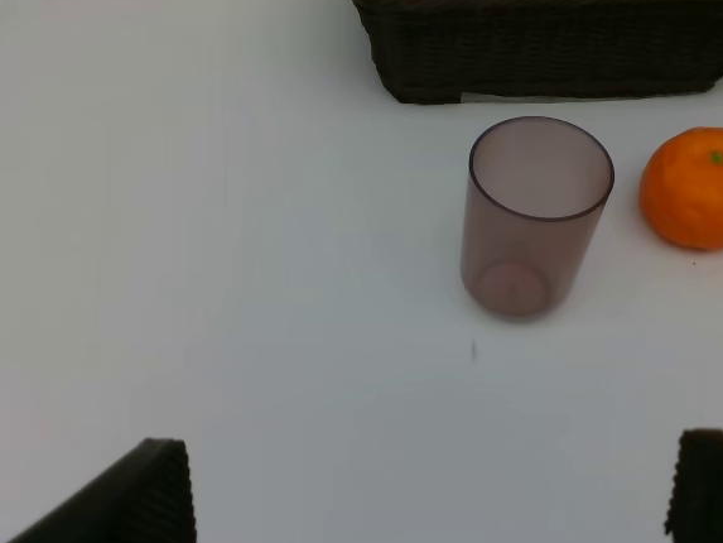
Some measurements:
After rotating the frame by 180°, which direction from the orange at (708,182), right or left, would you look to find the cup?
Right.
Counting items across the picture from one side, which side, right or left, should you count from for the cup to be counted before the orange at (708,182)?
Left.
